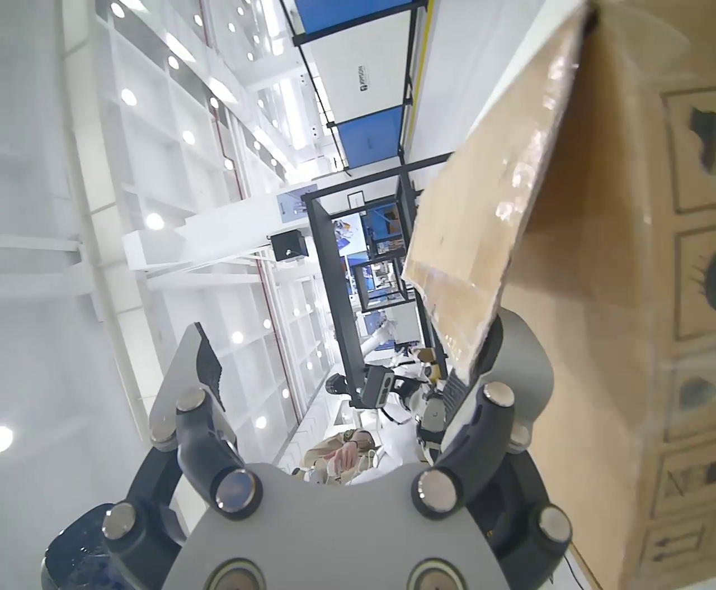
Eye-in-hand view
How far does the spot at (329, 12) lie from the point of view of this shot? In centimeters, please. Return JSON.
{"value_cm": 203}
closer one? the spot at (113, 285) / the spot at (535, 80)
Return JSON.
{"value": "spot at (535, 80)"}
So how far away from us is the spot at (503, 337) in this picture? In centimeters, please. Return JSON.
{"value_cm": 8}
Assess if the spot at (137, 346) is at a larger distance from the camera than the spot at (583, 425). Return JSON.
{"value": true}
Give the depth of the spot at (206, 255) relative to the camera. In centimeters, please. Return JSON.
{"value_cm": 420}
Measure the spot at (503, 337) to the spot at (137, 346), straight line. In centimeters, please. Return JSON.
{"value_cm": 426}
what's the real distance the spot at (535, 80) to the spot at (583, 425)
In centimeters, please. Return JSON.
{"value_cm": 14}
